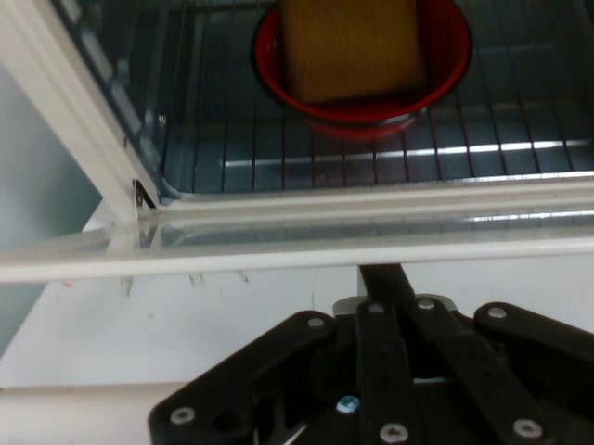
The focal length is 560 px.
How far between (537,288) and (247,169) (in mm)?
225

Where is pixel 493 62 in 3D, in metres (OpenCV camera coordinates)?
(0.158, -0.129, 0.457)

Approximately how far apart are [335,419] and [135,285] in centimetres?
34.4

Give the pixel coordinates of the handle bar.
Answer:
(84, 400)

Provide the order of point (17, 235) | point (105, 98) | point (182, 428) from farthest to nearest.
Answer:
point (17, 235) > point (105, 98) > point (182, 428)

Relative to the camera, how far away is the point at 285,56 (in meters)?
0.415

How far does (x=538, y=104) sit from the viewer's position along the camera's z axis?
0.434 m

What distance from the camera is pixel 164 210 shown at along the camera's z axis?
1.383 feet

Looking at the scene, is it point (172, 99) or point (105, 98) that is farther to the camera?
point (172, 99)

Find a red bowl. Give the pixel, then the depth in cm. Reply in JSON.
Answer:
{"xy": [447, 66], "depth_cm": 38.9}

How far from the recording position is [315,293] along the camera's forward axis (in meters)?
0.394

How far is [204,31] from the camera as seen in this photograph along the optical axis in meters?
0.503

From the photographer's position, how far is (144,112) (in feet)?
1.292

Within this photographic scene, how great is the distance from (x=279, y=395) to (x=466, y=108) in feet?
1.191

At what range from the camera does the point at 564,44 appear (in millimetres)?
459

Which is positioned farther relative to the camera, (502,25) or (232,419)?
(502,25)

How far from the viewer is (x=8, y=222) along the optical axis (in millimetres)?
579

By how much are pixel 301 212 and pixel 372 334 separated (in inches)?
10.92

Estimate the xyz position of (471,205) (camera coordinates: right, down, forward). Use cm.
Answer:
(11.9, -1.1, 38.4)
